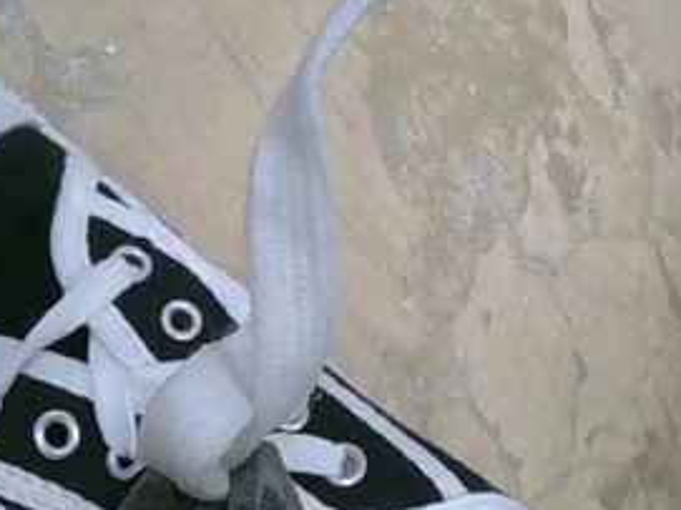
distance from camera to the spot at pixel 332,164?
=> 0.314 meters.
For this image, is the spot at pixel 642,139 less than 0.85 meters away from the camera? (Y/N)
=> Y
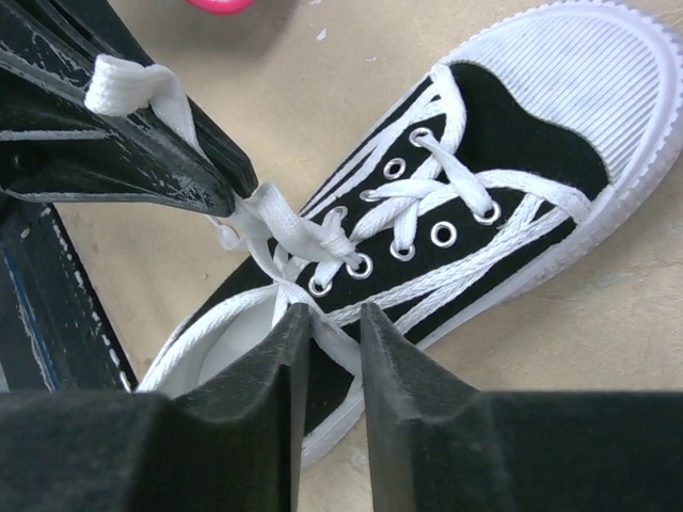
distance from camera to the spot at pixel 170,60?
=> 0.314 meters.
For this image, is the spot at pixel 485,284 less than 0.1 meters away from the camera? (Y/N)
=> N
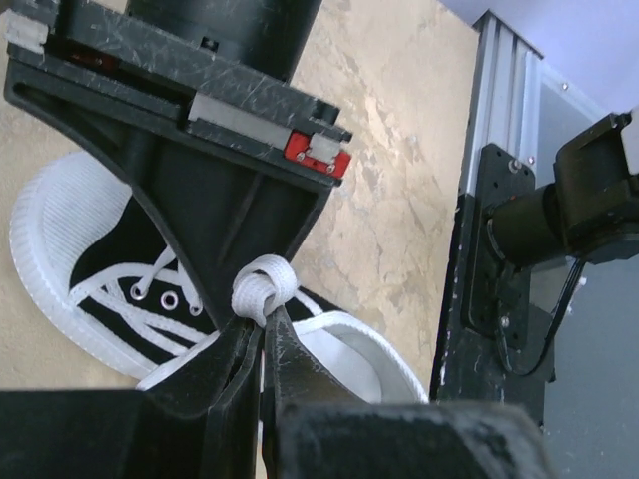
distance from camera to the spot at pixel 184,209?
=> 0.145 meters.
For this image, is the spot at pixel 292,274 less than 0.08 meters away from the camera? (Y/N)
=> N
